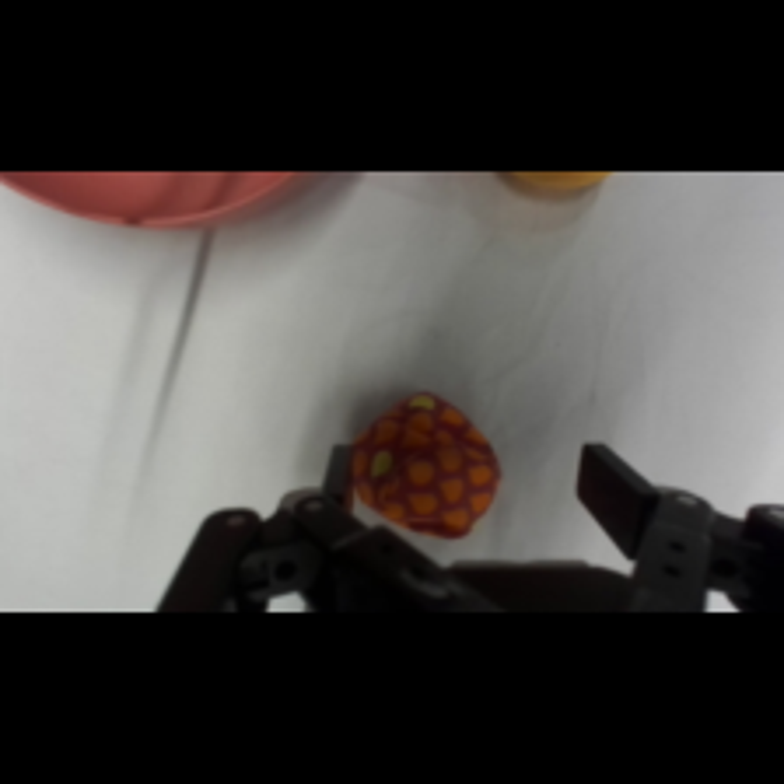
Estimate the small bumpy red-orange ball's real width, not how big it looks in the image.
A: 2.1 centimeters
B: 3.5 centimeters
C: 6.0 centimeters
D: 10.0 centimeters
C

How far is the small bumpy red-orange ball near (428, 463) located from the deep reddish-pink bowl near (148, 194)?
A: 8.2 centimeters
B: 17.4 centimeters
C: 3.9 centimeters
B

Find the distance between the deep reddish-pink bowl and the camera.
A: 92.1 centimeters
B: 19.2 centimeters
C: 42.0 centimeters
D: 8.8 centimeters
B

Find the distance between the small bumpy red-orange ball and the camera.
A: 33.3 centimeters
B: 17.1 centimeters
C: 65.0 centimeters
B

